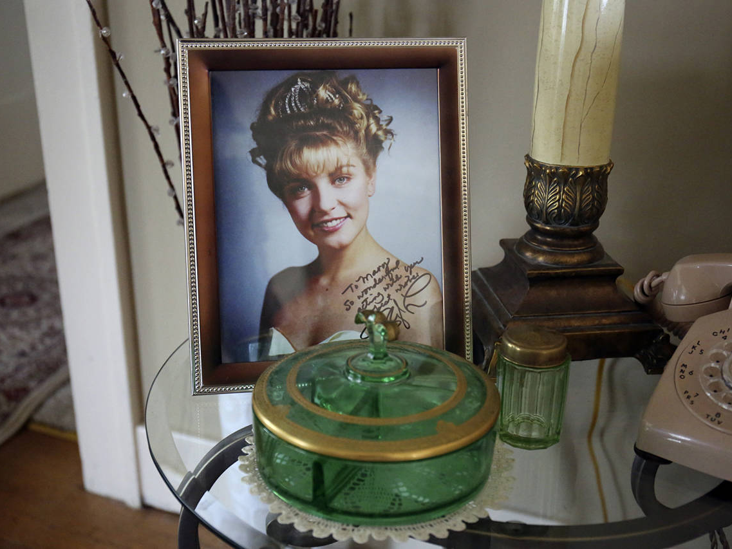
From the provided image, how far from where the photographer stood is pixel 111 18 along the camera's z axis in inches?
43.1

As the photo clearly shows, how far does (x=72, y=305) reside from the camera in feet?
4.33

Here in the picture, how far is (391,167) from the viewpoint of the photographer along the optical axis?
715 mm

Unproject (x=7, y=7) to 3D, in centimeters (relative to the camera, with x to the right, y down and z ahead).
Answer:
(-146, -109, 298)

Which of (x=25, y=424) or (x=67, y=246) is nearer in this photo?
(x=67, y=246)

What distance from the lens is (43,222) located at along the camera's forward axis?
2927 millimetres

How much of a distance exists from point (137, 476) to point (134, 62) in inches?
31.7

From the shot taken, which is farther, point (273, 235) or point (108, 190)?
point (108, 190)

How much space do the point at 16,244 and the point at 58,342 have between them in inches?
32.2

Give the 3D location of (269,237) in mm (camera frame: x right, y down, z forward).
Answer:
(-93, -36, 710)

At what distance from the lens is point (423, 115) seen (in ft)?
2.34

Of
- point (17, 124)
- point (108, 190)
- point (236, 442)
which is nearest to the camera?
point (236, 442)

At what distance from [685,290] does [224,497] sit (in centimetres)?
46

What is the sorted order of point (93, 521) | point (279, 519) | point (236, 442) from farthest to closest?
point (93, 521)
point (236, 442)
point (279, 519)

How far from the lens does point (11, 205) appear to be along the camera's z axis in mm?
3089

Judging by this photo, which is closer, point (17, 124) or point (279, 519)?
point (279, 519)

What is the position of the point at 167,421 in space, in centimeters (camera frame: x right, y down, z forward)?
(-20, 15, 73)

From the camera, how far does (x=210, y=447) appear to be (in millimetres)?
663

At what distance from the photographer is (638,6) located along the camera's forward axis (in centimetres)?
85

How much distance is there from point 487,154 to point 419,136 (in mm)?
271

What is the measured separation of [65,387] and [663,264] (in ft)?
5.10

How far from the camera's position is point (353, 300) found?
720 millimetres

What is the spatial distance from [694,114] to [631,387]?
13.9 inches
